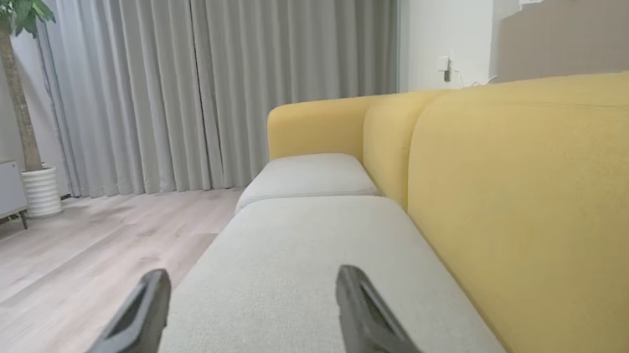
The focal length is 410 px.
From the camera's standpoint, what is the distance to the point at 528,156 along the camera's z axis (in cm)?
63.0

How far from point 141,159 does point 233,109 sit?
3.104 ft

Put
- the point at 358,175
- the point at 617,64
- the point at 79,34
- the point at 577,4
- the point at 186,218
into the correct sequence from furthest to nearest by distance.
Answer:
the point at 79,34 > the point at 186,218 > the point at 358,175 > the point at 577,4 > the point at 617,64

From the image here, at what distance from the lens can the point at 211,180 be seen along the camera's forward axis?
11.850 feet

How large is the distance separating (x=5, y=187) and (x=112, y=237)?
33.22 inches

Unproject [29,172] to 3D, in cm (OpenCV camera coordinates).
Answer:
(-206.6, -5.4, 276.3)

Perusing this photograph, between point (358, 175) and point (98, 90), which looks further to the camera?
point (98, 90)

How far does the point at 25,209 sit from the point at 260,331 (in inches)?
110.55

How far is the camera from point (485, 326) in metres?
0.62

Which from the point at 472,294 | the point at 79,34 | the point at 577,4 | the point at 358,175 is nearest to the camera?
the point at 472,294

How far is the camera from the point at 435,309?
626 mm

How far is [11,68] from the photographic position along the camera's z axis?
2.83 meters

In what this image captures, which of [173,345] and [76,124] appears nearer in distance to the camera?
[173,345]

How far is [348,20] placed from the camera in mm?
3430

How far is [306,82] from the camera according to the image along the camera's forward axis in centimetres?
349.8

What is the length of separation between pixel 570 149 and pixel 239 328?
473 millimetres

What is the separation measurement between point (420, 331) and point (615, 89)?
1.198 ft

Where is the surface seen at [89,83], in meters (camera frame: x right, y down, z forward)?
(-1.939, -0.820, 3.473)

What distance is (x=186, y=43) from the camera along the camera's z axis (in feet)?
11.30

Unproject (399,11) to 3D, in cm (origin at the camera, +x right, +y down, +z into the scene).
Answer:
(58.3, -116.6, 331.8)

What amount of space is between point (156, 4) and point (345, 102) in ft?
6.10

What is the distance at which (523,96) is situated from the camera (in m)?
0.76

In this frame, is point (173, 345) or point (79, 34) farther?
point (79, 34)
